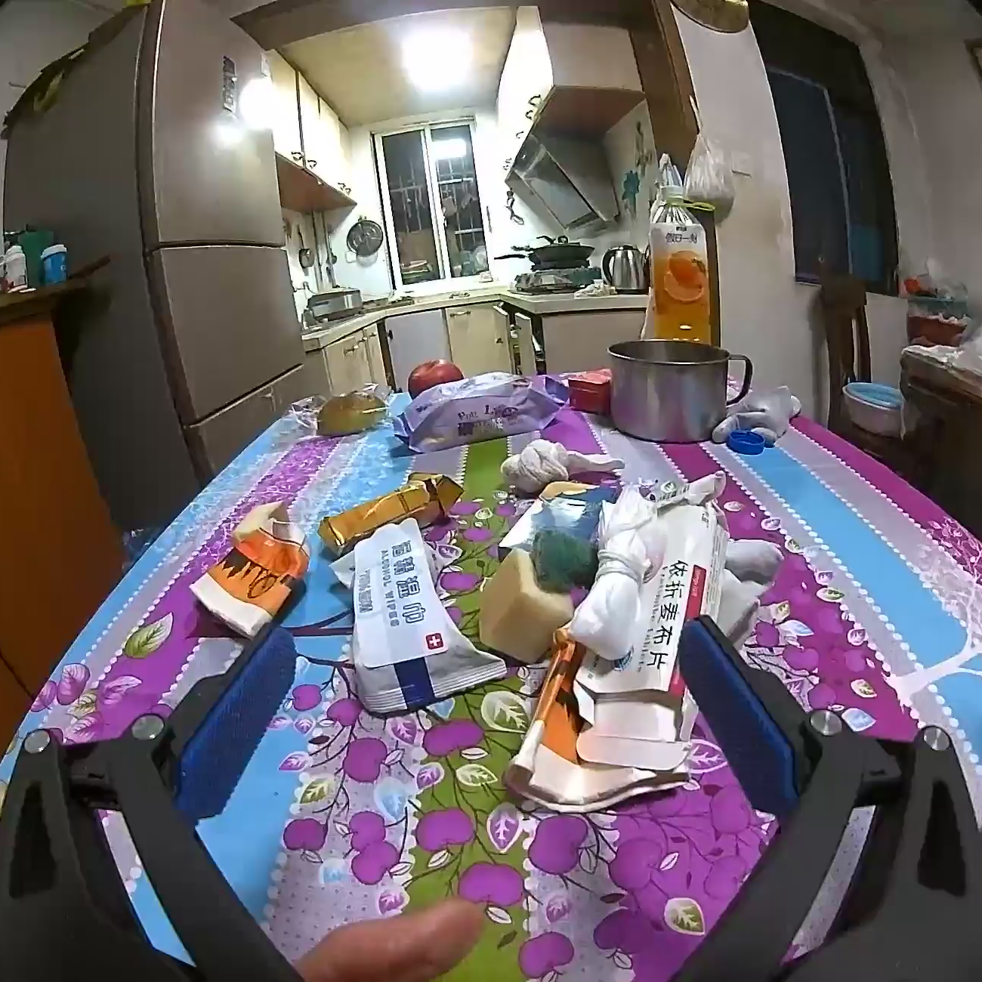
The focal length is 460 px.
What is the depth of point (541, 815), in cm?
15.6
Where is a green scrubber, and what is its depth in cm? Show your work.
Pixel: (564, 558)
Edges: (564, 532), (564, 592)
Span in the image = 592 - 532 = 60 px
True span ≈ 3.0 cm
Depth = focal length * true span / span in the image = 460 * 3.0 / 60 = 23.0 cm
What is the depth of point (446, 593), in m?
0.292
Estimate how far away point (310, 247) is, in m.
2.815
